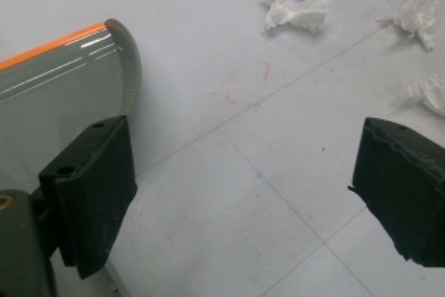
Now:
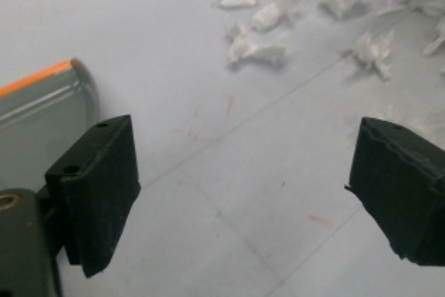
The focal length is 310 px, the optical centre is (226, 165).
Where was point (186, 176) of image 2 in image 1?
[225, 139]
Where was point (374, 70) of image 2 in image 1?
[417, 40]
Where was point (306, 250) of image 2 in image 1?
[348, 214]
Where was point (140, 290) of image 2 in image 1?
[182, 245]
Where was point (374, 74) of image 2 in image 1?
[417, 44]
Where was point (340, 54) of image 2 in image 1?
[381, 23]
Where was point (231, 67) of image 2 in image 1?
[267, 33]
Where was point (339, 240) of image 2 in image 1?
hidden
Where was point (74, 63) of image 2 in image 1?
[109, 25]
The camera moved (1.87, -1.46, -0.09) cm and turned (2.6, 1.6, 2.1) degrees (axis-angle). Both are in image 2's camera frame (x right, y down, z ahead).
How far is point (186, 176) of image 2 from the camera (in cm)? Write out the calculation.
Same point in image 1: (225, 139)
Lens distortion: small
Without the rotation = (225, 139) rotated by (-2.6, -1.6, -2.1) degrees = (216, 153)
Shift in x = 216 − 186 = 30 px
Pixels from centre = 216 − 226 = -10 px
Depth = (focal length × move right − pixels from centre × move ahead) / shift = (310 × 1.87 − (-10) × (-0.09)) / 30 = (579.7 − 0.9) / 30 = 578.8 / 30 = 19.3 cm
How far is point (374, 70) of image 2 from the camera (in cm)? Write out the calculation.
Same point in image 1: (417, 40)
Lens distortion: small
Without the rotation = (417, 40) rotated by (-2.6, -1.6, -2.1) degrees = (398, 51)
Shift in x = 398 − 374 = 24 px
Pixels from centre = 398 − 226 = 172 px
Depth = (focal length × move right − pixels from centre × move ahead) / shift = (310 × 1.87 − 172 × (-0.09)) / 24 = (579.7 − (-15.48)) / 24 = 595.18 / 24 = 24.8 cm
